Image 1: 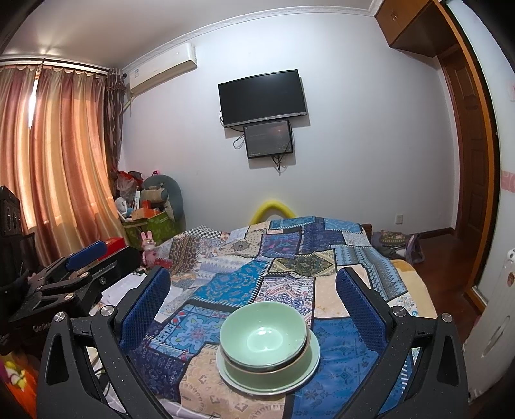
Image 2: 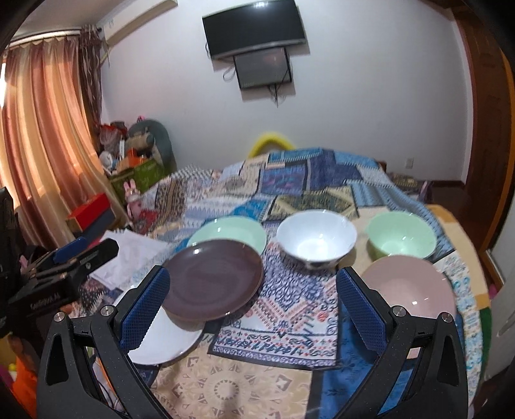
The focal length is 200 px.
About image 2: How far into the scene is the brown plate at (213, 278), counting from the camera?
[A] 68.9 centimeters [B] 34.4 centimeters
[B] 34.4 centimeters
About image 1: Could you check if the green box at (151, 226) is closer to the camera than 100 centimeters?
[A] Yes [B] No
[B] No
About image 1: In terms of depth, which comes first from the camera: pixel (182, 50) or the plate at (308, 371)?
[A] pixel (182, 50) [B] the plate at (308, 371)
[B] the plate at (308, 371)
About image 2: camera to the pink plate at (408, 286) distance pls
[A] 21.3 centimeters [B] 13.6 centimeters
[A] 21.3 centimeters
